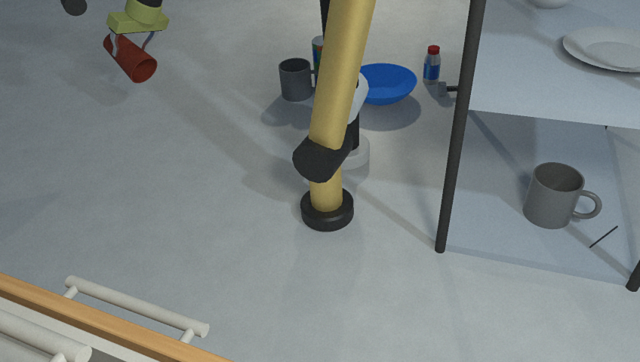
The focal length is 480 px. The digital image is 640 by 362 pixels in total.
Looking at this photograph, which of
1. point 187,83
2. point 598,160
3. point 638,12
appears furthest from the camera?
point 187,83

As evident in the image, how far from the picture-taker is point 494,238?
0.83 m

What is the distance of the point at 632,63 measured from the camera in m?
0.68

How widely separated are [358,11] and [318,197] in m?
0.35

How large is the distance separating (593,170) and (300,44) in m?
0.91

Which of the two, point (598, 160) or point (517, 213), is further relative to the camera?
point (598, 160)

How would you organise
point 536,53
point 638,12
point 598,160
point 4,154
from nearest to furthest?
point 536,53, point 638,12, point 598,160, point 4,154

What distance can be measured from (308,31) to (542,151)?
2.867ft

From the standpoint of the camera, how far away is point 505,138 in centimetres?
104.4

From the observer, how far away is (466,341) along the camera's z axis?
70.4 centimetres

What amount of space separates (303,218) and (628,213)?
595mm

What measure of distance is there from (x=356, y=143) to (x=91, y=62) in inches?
37.97

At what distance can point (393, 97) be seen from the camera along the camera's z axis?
3.746ft

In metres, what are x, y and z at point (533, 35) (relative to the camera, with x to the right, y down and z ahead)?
(0.342, -0.233, 0.770)

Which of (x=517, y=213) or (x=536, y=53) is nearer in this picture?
(x=536, y=53)

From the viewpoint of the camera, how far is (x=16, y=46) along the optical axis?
5.324 ft

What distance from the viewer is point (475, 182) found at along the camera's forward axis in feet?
3.09

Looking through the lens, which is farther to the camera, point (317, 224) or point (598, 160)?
point (598, 160)

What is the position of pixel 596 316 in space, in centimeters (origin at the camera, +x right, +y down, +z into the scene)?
(41.6, 20.4, 72.3)

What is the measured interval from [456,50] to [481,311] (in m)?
0.90

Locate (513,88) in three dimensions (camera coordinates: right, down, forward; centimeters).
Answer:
(26.3, -12.5, 65.2)

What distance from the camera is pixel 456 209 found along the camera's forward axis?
889 mm

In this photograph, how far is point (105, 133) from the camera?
118.4 centimetres
